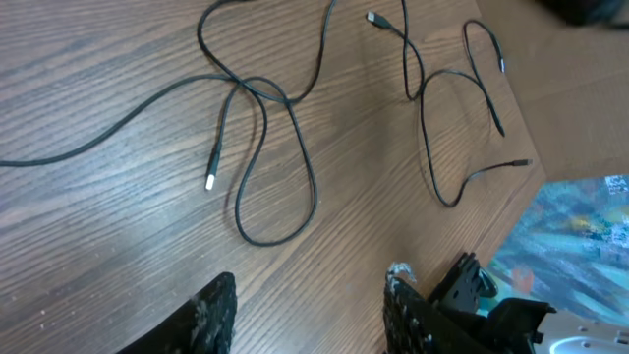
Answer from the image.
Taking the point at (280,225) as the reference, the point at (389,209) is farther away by 10 centimeters.
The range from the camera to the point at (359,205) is 45 centimeters.
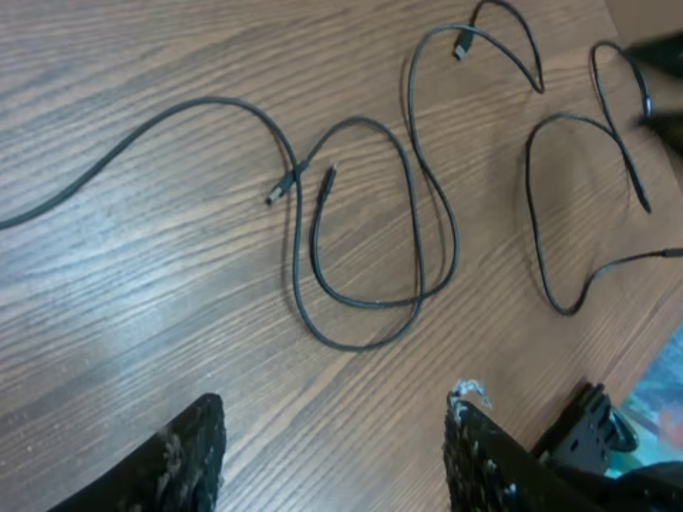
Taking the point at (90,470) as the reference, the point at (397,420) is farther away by 12 centimeters.
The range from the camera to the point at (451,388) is 44 centimeters.
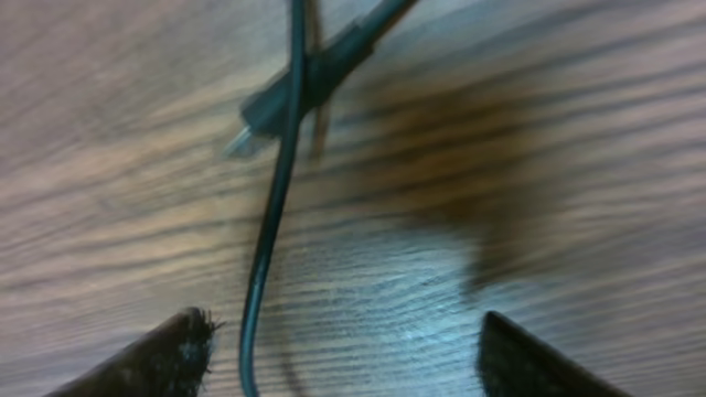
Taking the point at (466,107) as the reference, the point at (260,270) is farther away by 2 centimeters.
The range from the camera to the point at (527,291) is 11 centimeters.
